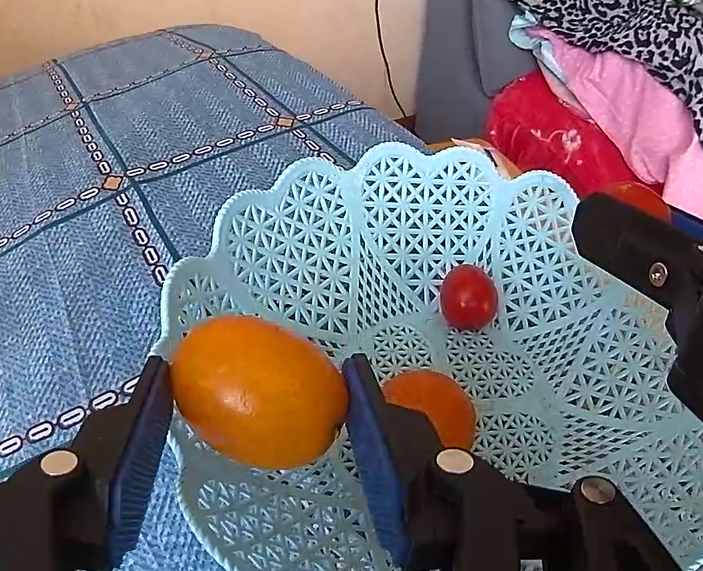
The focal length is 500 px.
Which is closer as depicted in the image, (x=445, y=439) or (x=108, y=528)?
(x=108, y=528)

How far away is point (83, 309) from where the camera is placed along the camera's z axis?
0.212m

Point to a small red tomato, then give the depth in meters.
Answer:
[469,297], 0.212 meters

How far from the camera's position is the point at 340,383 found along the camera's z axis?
0.380ft

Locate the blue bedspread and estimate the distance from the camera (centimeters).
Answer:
[22,211], 25.0 centimeters

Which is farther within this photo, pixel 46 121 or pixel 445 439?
pixel 46 121

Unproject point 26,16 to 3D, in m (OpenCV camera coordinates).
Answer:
(-0.666, -0.570, 0.759)

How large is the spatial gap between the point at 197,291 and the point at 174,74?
279 mm

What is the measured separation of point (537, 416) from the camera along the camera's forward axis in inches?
7.79

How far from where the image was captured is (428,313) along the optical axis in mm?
231

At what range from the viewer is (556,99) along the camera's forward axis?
3.940ft

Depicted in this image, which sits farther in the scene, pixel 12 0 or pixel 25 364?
pixel 12 0

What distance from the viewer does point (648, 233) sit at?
103mm

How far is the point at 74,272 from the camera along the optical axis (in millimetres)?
224

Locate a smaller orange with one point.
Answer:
[431,407]

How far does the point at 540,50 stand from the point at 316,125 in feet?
3.745

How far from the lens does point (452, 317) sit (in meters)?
0.216

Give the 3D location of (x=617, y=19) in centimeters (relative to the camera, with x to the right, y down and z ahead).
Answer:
(73.6, -65.4, 102.1)

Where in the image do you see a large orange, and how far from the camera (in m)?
(254, 387), 0.103 m

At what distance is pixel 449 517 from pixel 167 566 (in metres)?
0.123

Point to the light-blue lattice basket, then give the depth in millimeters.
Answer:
(423, 211), 235 millimeters

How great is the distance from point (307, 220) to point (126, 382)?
0.106m
